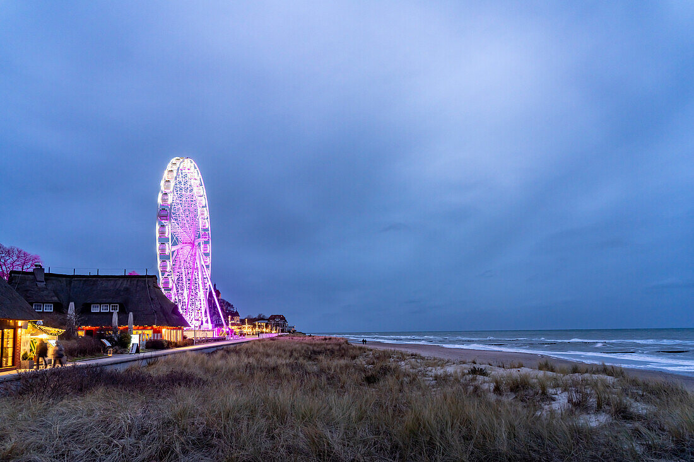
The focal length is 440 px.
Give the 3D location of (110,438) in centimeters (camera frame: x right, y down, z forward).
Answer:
(-275, 241, 508)

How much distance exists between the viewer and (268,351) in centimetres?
2641

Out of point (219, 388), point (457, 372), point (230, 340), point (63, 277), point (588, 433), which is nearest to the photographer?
point (588, 433)

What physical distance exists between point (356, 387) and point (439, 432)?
15.9 ft

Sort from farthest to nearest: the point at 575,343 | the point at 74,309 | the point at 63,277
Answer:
the point at 575,343 → the point at 63,277 → the point at 74,309

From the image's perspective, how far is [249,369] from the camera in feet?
49.2

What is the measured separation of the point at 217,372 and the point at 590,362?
23.3 metres

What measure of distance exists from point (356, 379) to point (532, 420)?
7182 millimetres

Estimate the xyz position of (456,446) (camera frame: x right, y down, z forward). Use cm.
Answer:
(120, 237, 482)

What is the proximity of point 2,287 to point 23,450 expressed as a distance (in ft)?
46.1

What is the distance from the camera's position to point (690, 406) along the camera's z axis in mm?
6402

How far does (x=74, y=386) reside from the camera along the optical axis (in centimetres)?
796

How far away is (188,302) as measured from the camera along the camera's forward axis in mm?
43094

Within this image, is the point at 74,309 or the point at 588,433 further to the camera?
the point at 74,309

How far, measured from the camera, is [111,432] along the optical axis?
524 cm

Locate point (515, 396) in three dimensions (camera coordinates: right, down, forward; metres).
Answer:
(3.74, 3.67, 9.72)

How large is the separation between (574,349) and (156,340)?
40853 mm

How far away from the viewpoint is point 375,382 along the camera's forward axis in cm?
1223

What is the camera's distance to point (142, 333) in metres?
34.2

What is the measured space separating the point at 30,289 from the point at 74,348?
14908 millimetres

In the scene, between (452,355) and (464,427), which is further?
(452,355)

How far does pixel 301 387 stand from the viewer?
30.8ft

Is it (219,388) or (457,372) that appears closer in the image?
(219,388)
